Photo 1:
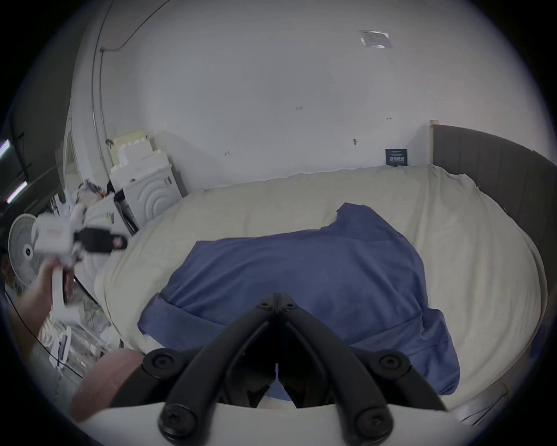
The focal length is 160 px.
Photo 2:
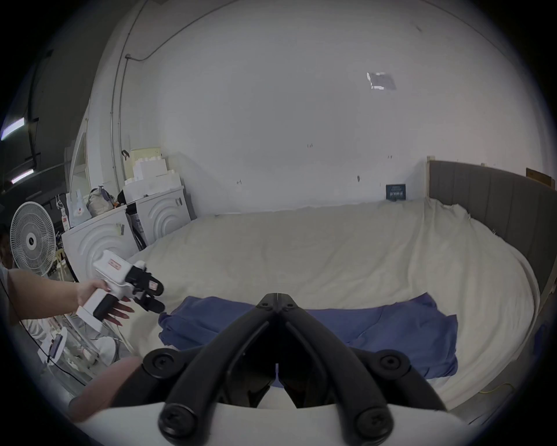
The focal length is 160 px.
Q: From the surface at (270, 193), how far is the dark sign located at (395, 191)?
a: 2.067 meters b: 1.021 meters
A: b
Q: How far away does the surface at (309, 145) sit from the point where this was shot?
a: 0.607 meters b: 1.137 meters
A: b
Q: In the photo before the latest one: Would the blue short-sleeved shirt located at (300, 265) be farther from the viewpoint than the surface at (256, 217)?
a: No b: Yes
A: a
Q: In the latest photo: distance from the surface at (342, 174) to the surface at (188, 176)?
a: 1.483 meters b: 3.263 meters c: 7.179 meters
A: a
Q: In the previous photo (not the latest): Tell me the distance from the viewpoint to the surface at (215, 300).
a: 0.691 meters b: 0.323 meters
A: b
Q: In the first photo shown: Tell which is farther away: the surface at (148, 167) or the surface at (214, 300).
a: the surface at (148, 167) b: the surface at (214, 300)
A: a
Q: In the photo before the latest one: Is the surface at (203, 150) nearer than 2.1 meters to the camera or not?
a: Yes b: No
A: a
